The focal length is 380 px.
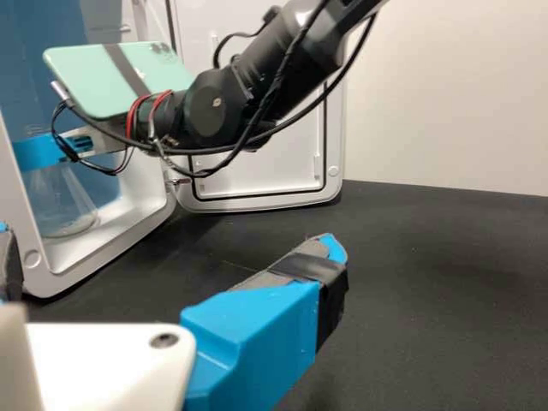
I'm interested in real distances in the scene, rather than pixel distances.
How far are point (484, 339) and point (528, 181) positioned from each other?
16.10 inches

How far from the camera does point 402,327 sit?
35.4 cm

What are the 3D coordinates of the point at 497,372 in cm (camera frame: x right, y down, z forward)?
(17.6, 12.9, 30.4)

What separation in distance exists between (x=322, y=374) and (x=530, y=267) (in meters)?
0.289

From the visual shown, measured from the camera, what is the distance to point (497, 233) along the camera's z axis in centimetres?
51.5

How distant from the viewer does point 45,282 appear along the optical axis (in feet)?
1.321

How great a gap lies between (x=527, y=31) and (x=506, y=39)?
0.027 meters

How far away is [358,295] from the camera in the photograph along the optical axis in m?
0.400

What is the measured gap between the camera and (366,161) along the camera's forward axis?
2.341ft

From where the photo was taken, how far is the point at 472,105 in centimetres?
62.1

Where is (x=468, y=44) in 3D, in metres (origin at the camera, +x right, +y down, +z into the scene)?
(0.299, -0.247, 0.591)

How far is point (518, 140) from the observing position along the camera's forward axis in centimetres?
61.8

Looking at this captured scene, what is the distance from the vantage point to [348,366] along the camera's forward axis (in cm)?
31.4

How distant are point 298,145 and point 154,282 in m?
0.292

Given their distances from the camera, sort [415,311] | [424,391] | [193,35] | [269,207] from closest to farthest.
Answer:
[424,391]
[415,311]
[193,35]
[269,207]

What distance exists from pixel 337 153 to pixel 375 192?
121 mm

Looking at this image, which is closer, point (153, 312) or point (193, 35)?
point (153, 312)

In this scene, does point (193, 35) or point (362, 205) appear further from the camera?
point (362, 205)

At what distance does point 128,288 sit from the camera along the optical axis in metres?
0.434

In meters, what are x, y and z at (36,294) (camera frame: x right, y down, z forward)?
(-0.239, 0.089, 0.394)

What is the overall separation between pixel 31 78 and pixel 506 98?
71.2 cm

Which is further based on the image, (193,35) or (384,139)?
(384,139)

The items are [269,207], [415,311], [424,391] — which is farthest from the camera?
[269,207]
